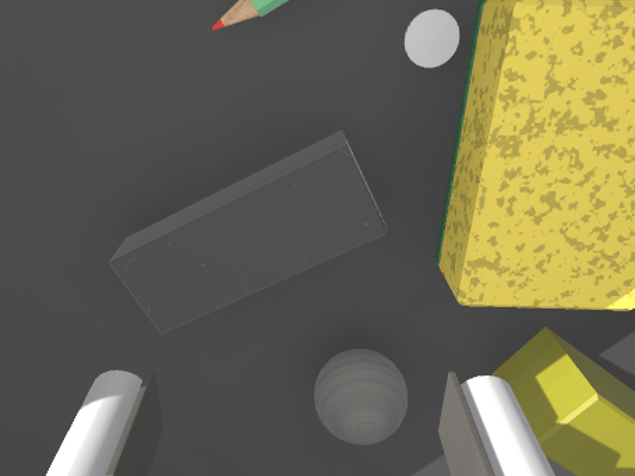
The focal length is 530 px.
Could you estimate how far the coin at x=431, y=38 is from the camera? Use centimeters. About 20.1 cm.
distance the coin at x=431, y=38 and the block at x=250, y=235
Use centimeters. I get 9.9 cm.
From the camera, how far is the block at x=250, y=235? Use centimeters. Maybe 20.3 cm.
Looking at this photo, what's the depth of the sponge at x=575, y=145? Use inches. Its depth is about 7.1 in.
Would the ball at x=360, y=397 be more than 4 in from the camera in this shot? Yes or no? Yes.
